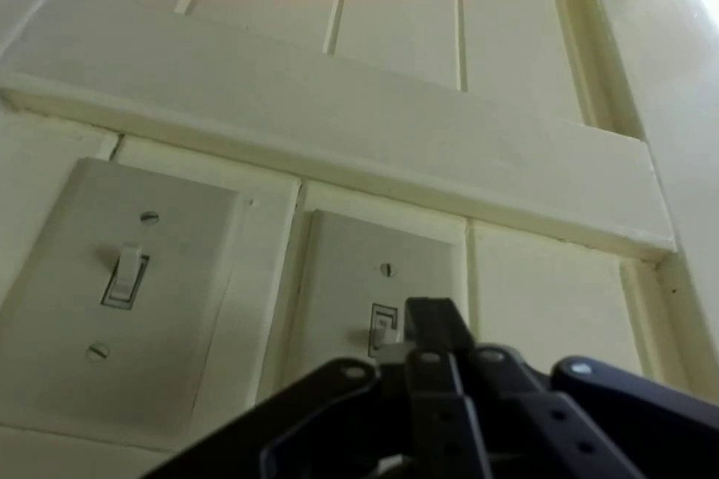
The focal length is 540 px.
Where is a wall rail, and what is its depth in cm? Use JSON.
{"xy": [333, 126], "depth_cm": 25.5}
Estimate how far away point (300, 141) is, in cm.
24.4
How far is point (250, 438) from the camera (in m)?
0.098
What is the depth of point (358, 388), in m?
0.114
